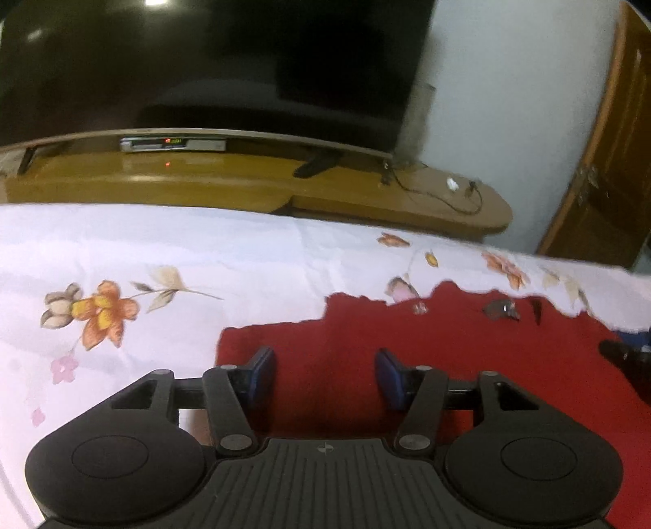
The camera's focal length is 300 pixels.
The depth of the spot at pixel (431, 231) is 61.6 cm.
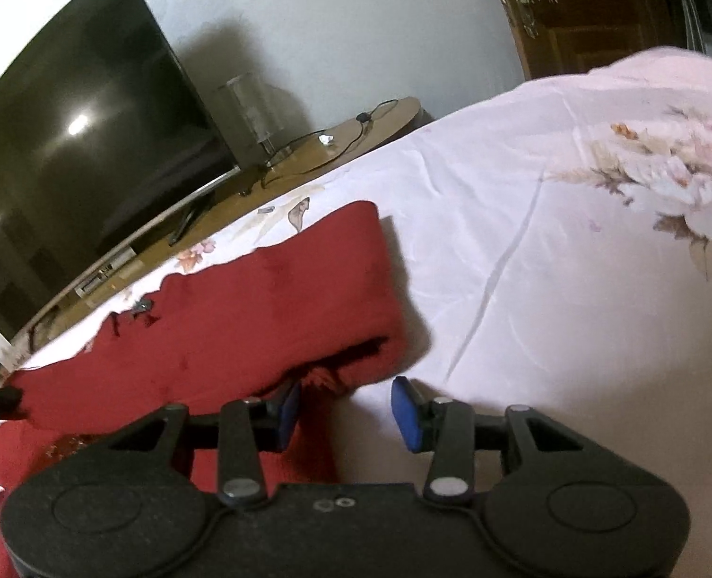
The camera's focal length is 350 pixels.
The depth of the spot at pixel (461, 377) is 15.0 cm.
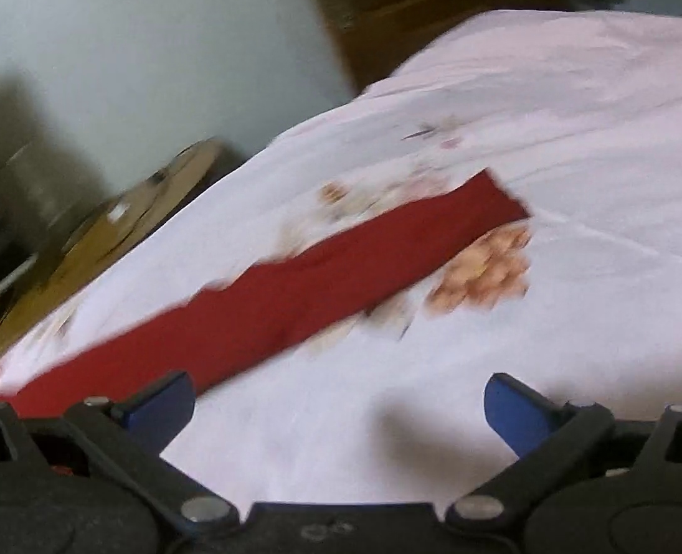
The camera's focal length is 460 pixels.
The depth of the spot at pixel (531, 280) is 26.3 cm.
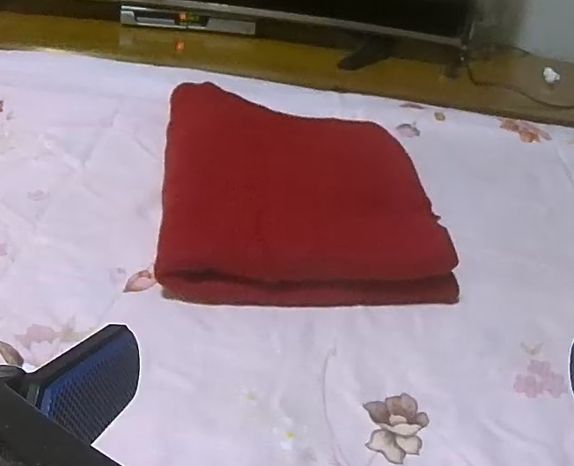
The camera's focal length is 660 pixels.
The depth of the spot at pixel (197, 368) is 40.0 cm.
